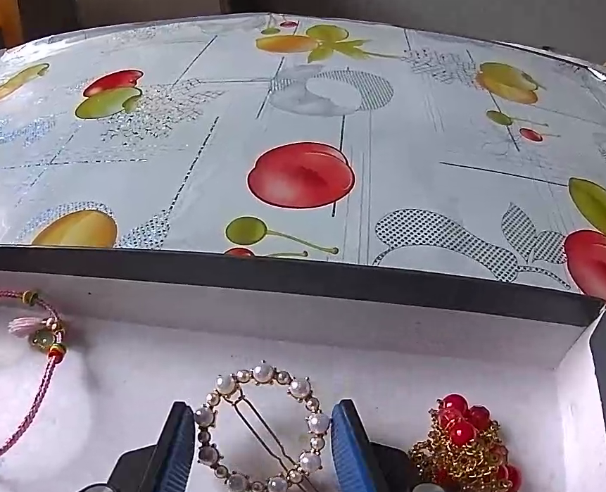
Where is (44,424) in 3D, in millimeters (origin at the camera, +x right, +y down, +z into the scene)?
(-92, 62, 125)

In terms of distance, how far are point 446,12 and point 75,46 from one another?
103.9 centimetres

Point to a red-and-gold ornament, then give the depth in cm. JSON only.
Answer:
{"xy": [466, 454], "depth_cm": 10.8}

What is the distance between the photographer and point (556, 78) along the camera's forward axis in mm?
353

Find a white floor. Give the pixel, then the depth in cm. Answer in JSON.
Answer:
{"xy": [139, 355], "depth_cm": 14.6}

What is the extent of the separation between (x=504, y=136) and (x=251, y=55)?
0.21 metres

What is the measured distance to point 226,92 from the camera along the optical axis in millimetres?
298

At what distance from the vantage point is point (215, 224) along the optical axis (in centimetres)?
20.0

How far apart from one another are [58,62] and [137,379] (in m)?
0.42

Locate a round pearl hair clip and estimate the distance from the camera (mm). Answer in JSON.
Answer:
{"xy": [265, 433], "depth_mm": 128}

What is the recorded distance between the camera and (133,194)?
21.8cm

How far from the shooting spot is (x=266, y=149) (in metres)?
0.24

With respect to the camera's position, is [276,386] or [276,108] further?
[276,108]

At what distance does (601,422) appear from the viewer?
0.10m

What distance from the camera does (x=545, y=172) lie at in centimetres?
23.6

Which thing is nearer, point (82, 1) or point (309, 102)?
point (309, 102)

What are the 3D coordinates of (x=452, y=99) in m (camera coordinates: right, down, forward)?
(0.110, -0.109, 0.293)

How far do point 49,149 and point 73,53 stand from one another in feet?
0.74

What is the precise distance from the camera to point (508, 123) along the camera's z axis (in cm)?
27.4

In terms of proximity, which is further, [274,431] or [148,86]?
[148,86]
